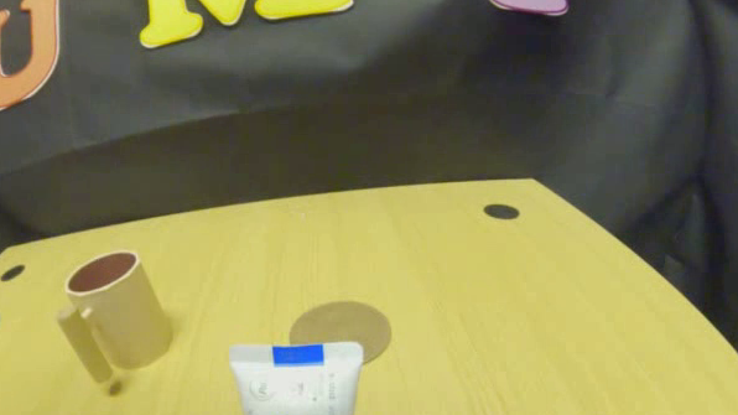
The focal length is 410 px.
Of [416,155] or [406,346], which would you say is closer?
[406,346]

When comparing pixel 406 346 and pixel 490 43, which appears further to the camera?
pixel 490 43

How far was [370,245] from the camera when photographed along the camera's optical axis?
0.503 metres

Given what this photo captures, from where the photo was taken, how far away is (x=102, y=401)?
257 millimetres

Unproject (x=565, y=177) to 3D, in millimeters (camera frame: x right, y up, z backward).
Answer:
(379, 90, -738)

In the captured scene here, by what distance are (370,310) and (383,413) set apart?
133mm

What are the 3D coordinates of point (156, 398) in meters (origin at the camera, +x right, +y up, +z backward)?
(-0.173, -0.168, -0.265)

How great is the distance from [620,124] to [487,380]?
0.690 meters

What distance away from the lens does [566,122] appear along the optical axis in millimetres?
697

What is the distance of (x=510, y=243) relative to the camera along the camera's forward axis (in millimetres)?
494

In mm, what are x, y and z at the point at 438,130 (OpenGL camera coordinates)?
(121, 155, -694)

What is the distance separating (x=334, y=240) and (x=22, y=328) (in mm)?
446

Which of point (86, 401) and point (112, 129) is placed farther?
point (112, 129)

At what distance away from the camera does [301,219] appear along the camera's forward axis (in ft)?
1.980

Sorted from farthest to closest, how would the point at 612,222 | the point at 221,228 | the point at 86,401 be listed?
the point at 612,222 > the point at 221,228 > the point at 86,401

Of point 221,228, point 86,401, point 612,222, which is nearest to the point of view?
point 86,401

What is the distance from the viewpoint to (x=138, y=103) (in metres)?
0.625

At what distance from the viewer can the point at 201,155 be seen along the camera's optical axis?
0.670 m

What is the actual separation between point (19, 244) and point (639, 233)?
140.9 centimetres

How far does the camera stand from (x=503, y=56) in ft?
2.141

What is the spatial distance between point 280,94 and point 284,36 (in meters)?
0.117

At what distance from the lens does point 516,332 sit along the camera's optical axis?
1.085 feet

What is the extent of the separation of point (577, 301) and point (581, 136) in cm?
47.4
